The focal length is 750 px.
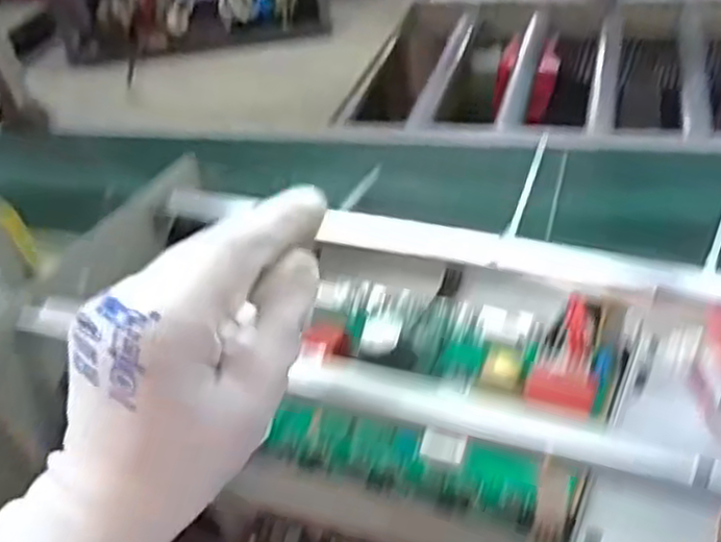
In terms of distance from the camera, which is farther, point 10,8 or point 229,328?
point 10,8

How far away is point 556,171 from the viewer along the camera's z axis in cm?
108.6

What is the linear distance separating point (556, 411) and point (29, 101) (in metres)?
1.372

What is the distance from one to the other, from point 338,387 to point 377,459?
0.041 m

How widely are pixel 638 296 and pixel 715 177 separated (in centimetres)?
85.6

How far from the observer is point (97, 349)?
260 millimetres

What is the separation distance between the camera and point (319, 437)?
1.253 feet

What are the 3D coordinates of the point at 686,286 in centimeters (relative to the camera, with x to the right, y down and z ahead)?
(16.2, 0.8, 36.0)

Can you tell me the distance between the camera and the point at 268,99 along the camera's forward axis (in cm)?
154.7

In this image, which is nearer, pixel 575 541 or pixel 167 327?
pixel 167 327

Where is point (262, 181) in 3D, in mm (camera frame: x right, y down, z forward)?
(-125, -110, 1066)

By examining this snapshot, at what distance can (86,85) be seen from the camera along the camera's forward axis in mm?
1542

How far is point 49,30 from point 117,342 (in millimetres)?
1633

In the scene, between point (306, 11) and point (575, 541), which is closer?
point (575, 541)

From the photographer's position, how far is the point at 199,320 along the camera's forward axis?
0.259 m

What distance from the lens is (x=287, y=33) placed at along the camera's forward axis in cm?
167.4

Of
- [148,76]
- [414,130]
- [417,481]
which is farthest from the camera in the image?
[148,76]

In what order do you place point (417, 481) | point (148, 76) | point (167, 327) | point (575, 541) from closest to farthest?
point (167, 327) → point (575, 541) → point (417, 481) → point (148, 76)

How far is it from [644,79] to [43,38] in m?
1.284

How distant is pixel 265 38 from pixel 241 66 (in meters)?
0.108

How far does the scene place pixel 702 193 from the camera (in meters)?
1.112

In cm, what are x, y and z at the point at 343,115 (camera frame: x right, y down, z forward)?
(-2.0, -26.1, 139.5)

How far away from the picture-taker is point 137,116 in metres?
1.565
